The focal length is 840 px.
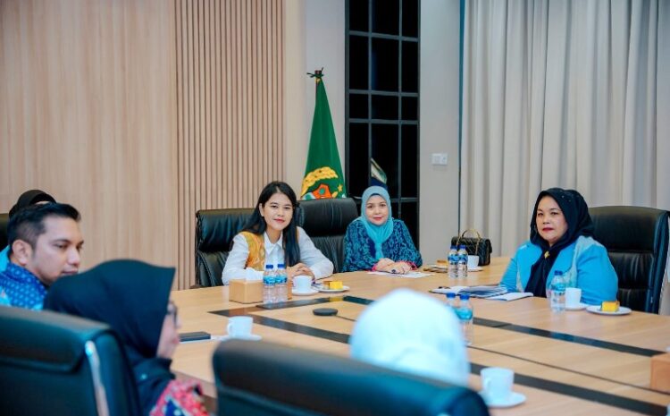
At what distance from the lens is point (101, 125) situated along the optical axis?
5645mm

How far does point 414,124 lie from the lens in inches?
293

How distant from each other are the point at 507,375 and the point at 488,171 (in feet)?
17.8

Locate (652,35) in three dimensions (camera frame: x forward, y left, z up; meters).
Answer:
(5.92, -2.25, 1.22)

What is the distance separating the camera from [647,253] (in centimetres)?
396

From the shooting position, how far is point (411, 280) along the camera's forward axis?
4277 mm

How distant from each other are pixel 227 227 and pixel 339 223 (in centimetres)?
84

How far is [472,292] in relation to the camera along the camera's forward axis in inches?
147

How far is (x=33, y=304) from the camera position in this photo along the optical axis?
8.02 feet

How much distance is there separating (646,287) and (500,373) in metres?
2.19

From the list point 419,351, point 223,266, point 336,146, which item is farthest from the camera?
point 336,146

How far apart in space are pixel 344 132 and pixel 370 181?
0.50m

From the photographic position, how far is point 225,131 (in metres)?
6.25

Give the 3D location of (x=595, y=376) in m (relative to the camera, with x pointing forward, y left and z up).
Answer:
(2.33, -0.73, -0.47)

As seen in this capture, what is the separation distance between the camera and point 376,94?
7133 mm

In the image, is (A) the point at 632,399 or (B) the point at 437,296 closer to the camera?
(A) the point at 632,399

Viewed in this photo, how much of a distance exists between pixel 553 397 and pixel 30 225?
161 cm

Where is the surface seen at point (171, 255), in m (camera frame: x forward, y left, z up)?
(5.99, 1.17, -0.34)

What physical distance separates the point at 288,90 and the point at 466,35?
5.92 ft

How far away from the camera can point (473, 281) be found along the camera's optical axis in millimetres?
4234

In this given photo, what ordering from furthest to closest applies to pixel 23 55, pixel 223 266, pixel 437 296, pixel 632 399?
pixel 23 55 > pixel 223 266 > pixel 437 296 > pixel 632 399

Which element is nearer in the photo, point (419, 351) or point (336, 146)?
point (419, 351)

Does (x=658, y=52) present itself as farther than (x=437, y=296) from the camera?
Yes
